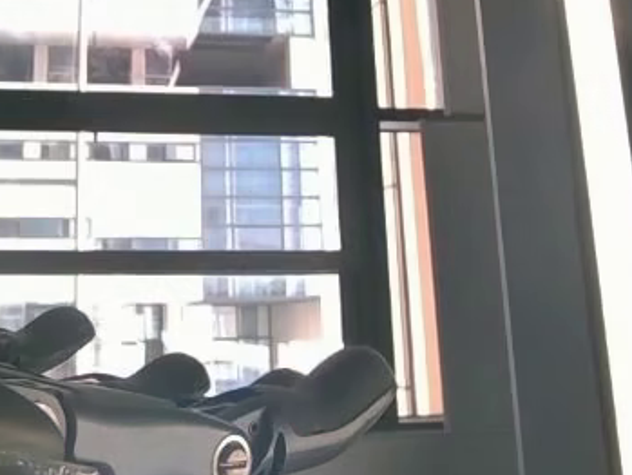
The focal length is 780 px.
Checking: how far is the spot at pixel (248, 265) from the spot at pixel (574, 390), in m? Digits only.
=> 1.09
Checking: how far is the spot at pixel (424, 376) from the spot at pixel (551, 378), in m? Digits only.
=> 0.38
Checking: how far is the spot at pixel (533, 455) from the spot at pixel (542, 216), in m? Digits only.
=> 0.75
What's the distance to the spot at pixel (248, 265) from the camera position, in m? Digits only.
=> 2.69
